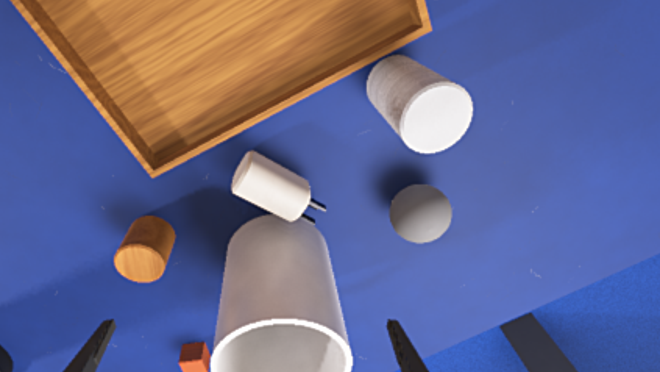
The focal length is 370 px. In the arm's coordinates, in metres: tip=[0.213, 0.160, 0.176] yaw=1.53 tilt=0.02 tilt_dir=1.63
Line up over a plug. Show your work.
Plug: at (273, 188)
Spot straight below the gripper: (257, 196)
Offset right in the image ≈ 0.010 m
Offset up in the image ≈ 0.005 m
Image right, in the arm's axes = (cos(yaw), sin(yaw)) = (cos(1.53), sin(1.53)) = (0.041, 0.999)
Image up, in the arm's axes = (-sin(yaw), cos(yaw)) = (-0.999, 0.041)
Move = offset right * image right + offset up * image up = 0.010 * (0.041, 0.999) + 0.005 * (-0.999, 0.041) = (-0.005, 0.010) m
New position = tip + move = (0.213, 0.160) + (-0.005, 0.010) = (0.208, 0.170) m
Length of the move = sqrt((-0.005)^2 + 0.010^2) = 0.011 m
Already lined up (within 0.02 m)? 0.011 < 0.02, so yes
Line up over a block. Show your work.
Block: at (194, 358)
Spot straight below the gripper: (257, 196)
Offset right in the image ≈ -0.061 m
Offset up in the image ≈ -0.173 m
Image right, in the arm's axes = (cos(yaw), sin(yaw)) = (cos(1.53), sin(1.53)) = (0.041, 0.999)
Image up, in the arm's axes = (-sin(yaw), cos(yaw)) = (-0.999, 0.041)
Move = offset right * image right + offset up * image up = -0.061 * (0.041, 0.999) + (-0.173) * (-0.999, 0.041) = (0.170, -0.068) m
New position = tip + move = (0.213, 0.160) + (0.170, -0.068) = (0.383, 0.092) m
Length of the move = sqrt(0.170^2 + (-0.068)^2) = 0.183 m
Already lined up (within 0.02 m)? 0.183 >= 0.02, so no
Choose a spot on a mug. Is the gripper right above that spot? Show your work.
Mug: at (279, 291)
Spot straight below the gripper: (257, 196)
Offset right in the image ≈ 0.013 m
Offset up in the image ≈ -0.032 m
Image right, in the arm's axes = (cos(yaw), sin(yaw)) = (cos(1.53), sin(1.53)) = (0.041, 0.999)
Image up, in the arm's axes = (-sin(yaw), cos(yaw)) = (-0.999, 0.041)
Move = offset right * image right + offset up * image up = 0.013 * (0.041, 0.999) + (-0.032) * (-0.999, 0.041) = (0.033, 0.012) m
New position = tip + move = (0.213, 0.160) + (0.033, 0.012) = (0.246, 0.172) m
Length of the move = sqrt(0.033^2 + 0.012^2) = 0.035 m
Lined up (within 0.02 m)? 0.035 >= 0.02, so no
